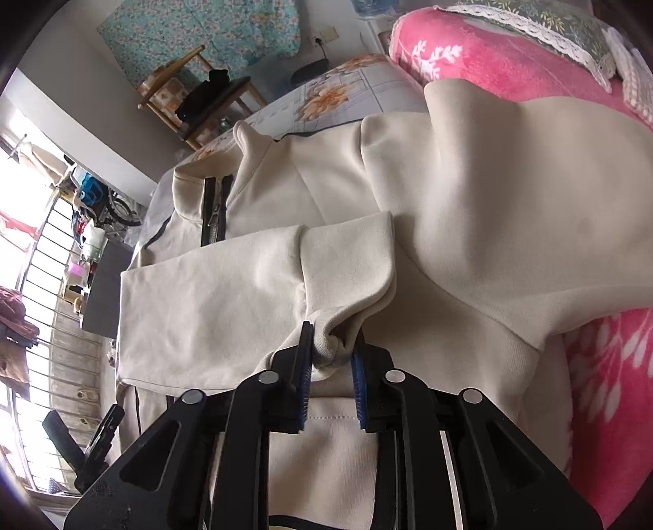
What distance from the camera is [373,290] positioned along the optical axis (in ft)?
0.41

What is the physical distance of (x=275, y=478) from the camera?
4.78 inches

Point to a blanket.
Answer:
(510, 61)

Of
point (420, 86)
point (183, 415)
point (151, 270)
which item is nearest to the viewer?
point (183, 415)

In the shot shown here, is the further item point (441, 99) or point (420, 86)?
point (420, 86)

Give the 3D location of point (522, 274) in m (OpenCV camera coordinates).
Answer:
(0.099, 0.004, 0.104)

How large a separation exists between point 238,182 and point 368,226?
18.7 cm

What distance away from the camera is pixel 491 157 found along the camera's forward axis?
0.12m

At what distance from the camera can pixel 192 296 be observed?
0.755 ft

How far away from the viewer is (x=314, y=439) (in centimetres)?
12.9

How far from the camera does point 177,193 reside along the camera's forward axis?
0.29 m

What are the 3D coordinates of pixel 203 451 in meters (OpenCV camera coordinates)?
(-0.039, 0.055, 0.052)

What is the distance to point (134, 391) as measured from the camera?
235 mm

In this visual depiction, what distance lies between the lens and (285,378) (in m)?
0.08

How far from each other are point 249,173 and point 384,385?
0.836 ft

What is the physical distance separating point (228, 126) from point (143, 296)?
154.1 centimetres

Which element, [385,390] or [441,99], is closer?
[385,390]

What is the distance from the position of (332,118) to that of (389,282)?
235 mm
